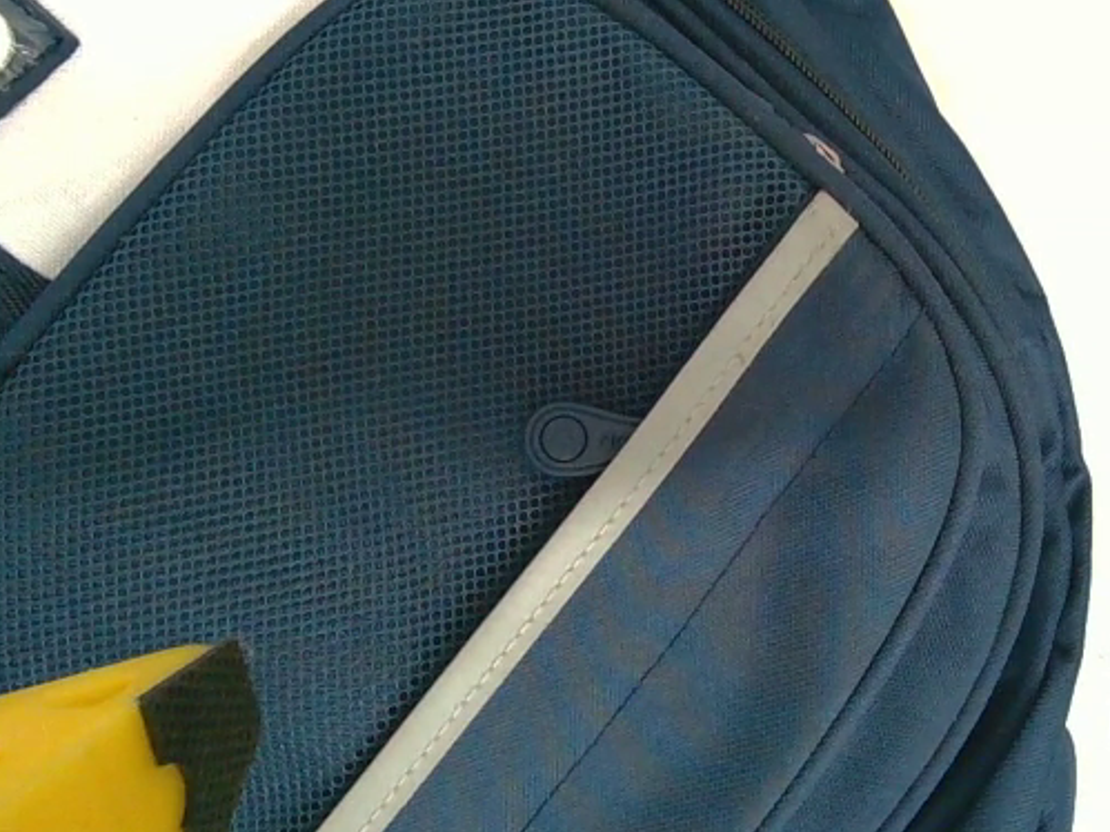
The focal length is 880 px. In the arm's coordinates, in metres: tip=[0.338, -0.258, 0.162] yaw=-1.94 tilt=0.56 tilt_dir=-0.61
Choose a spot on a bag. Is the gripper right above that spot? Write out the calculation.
Bag: at (499, 308)
Where the gripper would land: (626, 588)
Offset right in the picture ~ -0.023 m
Offset up in the picture ~ 0.051 m
Picture right, in the arm's axes = (cos(yaw), sin(yaw)) = (cos(-1.94), sin(-1.94)) = (-0.361, -0.933)
Picture up, in the arm's axes = (-sin(yaw), cos(yaw)) = (0.933, -0.361)
Move = offset right * picture right + offset up * picture up = -0.023 * (-0.361, -0.933) + 0.051 * (0.933, -0.361) = (0.056, 0.003) m
Goal = tip + move = (0.338, -0.258) + (0.056, 0.003) = (0.394, -0.255) m
Distance to move = sqrt(0.056**2 + 0.003**2) = 0.056 m
Lined up (within 0.02 m)? 0.056 >= 0.02, so no
